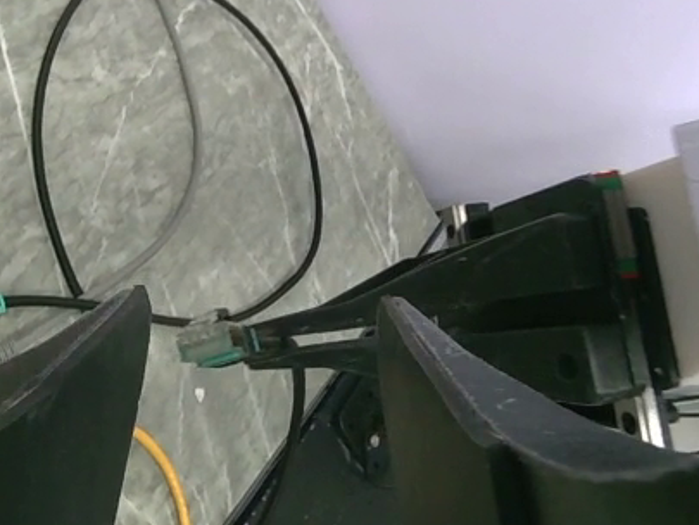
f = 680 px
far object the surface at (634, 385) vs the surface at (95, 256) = The surface at (95, 256).
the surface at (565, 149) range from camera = 29.8 in.
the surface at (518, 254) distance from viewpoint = 7.7 in.
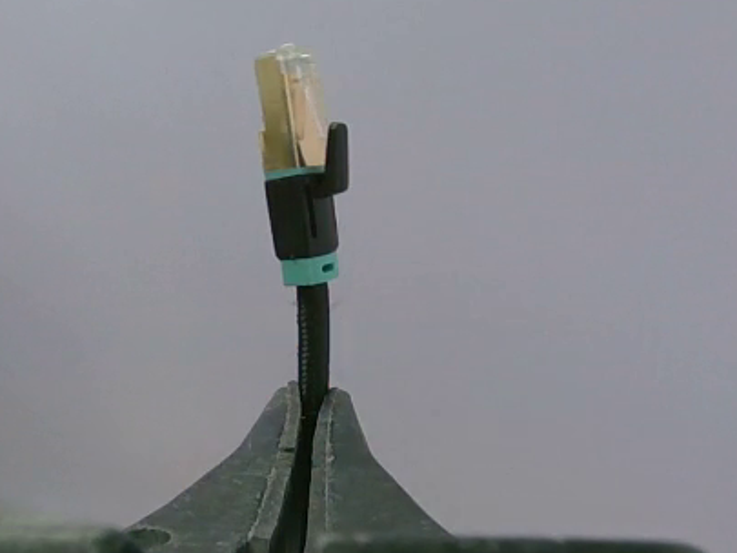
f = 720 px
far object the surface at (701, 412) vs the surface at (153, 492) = The surface at (153, 492).
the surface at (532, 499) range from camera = 28.0 in.
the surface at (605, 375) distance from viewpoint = 26.1 in.
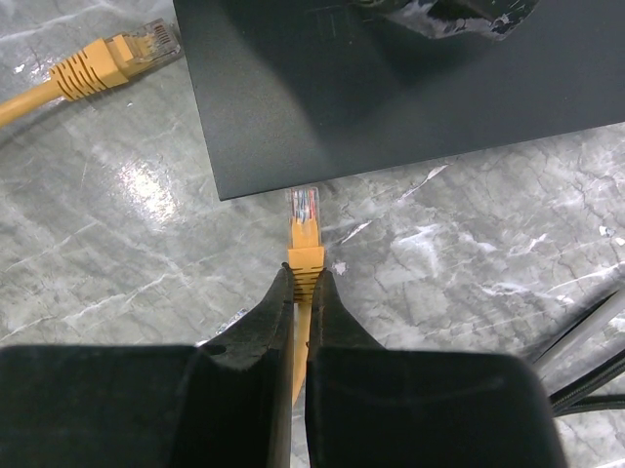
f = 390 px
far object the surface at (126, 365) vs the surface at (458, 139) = The surface at (458, 139).
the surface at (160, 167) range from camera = 5.9 in.
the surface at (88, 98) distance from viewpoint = 5.6 in.
